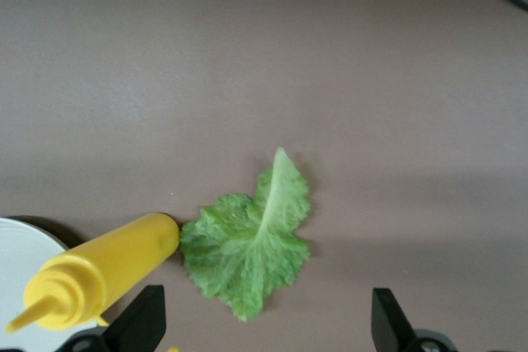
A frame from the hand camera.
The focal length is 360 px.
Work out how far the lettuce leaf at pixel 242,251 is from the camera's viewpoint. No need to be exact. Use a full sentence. In camera coordinates, the lettuce leaf at pixel 242,251 has a depth of 339 millimetres.
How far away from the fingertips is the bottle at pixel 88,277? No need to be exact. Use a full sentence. The separation between the fingertips and the bottle at pixel 88,277 measures 130 millimetres.
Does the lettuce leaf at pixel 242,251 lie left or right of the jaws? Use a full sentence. The side of the gripper that the lettuce leaf at pixel 242,251 is on is the left.
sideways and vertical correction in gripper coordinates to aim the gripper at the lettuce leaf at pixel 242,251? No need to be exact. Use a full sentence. The in-plane displacement from the gripper axis to the lettuce leaf at pixel 242,251 amounts to 38 millimetres left and 42 millimetres down.
